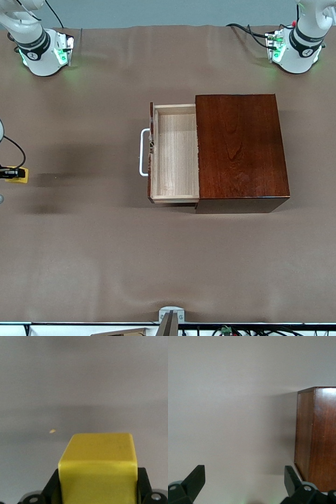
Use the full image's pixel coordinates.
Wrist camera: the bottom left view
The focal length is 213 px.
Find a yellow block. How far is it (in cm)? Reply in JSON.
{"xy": [98, 479], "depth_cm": 13.3}
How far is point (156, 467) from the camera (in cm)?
30.2
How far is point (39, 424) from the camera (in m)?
0.286
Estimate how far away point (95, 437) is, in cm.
17.3
